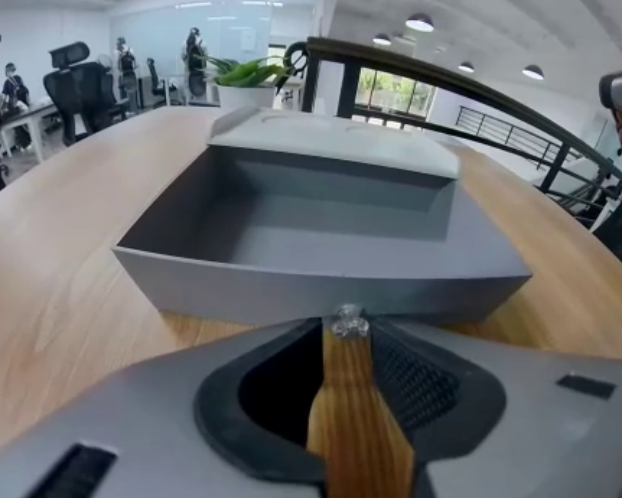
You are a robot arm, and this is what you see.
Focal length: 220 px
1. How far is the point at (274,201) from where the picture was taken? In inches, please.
I'd estimate 8.7 in.
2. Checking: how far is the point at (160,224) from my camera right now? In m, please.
Approximately 0.149 m.
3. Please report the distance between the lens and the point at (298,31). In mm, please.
I'd estimate 3436 mm.
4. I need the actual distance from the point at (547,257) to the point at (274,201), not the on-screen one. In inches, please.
approx 14.6 in
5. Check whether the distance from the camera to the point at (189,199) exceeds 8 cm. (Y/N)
Y
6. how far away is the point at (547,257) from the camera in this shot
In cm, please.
Maybe 20.3 cm.
